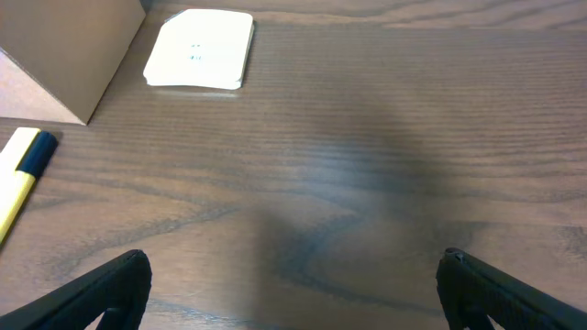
[request] Image-space vertical direction of the box seen at (66, 37) relative to the yellow highlighter seen at (19, 177): up or down?
[reply] up
[request] In this photo, is the yellow highlighter seen at (19, 177) on the right or the left side of the gripper?
[reply] left
[request] quick check: gripper to the left of the box seen at (66, 37)?
[reply] no
[request] Say the robot moves its gripper 6 cm forward in the direction it's pointing. Would the fingertips end up short of where they'd be level with the yellow highlighter seen at (19, 177)?
[reply] yes
